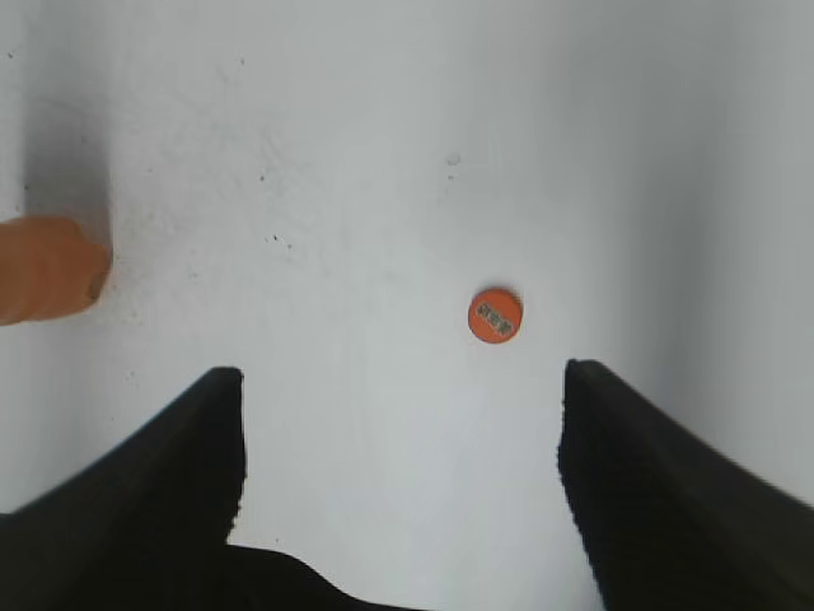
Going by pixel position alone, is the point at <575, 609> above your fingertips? No.
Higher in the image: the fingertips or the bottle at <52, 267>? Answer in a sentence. In the image, the bottle at <52, 267> appears higher than the fingertips.
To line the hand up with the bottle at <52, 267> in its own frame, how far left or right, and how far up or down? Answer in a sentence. It's 185 mm to the left and 60 mm down in the gripper's frame.
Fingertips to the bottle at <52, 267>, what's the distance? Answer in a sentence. Measured at the fingertips, my distance to the bottle at <52, 267> is 292 mm.
